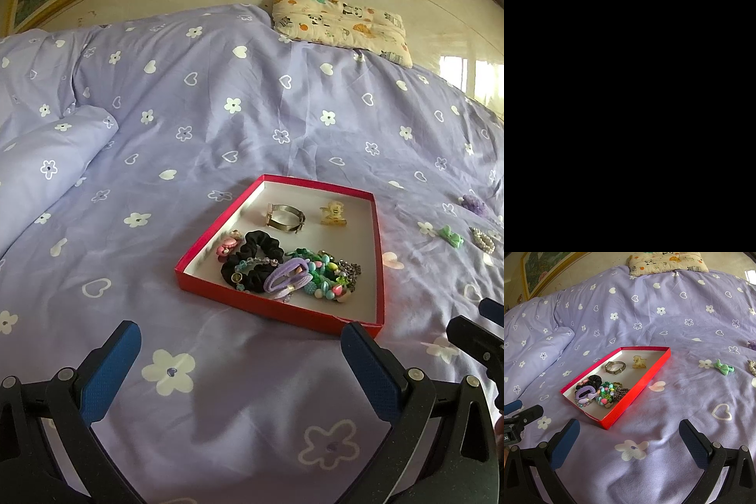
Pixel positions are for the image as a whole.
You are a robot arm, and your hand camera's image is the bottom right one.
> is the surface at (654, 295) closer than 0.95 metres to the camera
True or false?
True
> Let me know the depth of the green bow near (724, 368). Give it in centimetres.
Approximately 20.3 centimetres
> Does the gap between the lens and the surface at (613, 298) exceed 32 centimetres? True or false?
True
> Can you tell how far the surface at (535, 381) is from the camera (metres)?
Approximately 0.478 metres
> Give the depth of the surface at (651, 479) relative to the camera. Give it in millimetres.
Approximately 89 millimetres
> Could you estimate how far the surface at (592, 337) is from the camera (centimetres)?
Approximately 62.9 centimetres
